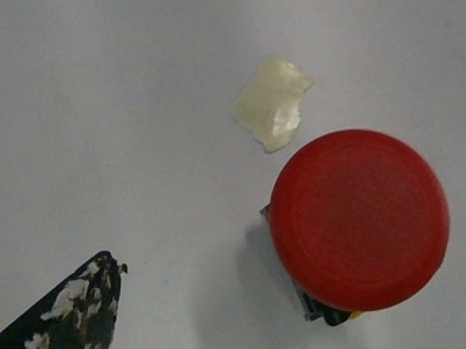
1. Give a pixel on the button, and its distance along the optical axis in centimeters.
(x=359, y=219), 11 centimetres
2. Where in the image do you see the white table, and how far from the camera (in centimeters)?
(x=58, y=11), 19 centimetres
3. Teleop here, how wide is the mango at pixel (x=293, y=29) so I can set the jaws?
no mango in this image
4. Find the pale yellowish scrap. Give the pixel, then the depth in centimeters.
(x=272, y=103), 19 centimetres
